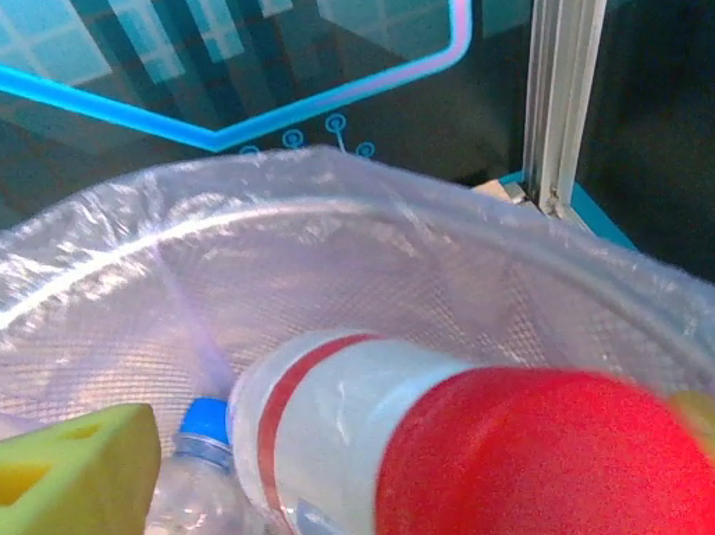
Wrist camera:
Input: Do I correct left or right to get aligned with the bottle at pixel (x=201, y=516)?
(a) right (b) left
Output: (b)
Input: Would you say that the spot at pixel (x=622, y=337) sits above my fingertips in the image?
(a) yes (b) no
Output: (a)
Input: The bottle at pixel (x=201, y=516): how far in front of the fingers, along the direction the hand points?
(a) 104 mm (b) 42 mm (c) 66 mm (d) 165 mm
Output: (c)
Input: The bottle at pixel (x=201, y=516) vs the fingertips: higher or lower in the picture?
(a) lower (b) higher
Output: (a)
